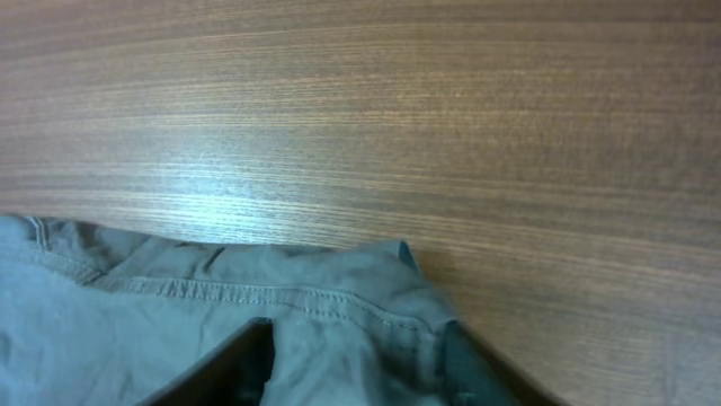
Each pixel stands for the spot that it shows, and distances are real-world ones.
**How far apart, point to point, are point (x=65, y=355) and point (x=498, y=53)?**
About 36.8 cm

**How far apart, point to point, are point (x=536, y=51) and point (x=379, y=44)?**
About 10.2 cm

**How far apart, point to point, are point (x=148, y=133) and point (x=158, y=130)?**
About 1.0 cm

**For this image, is the camera closer to point (x=65, y=355) or not, when compared with point (x=536, y=51)?**
No

**Please tell me the depth of point (x=379, y=44) as seen from the camera.**
About 25.5 cm

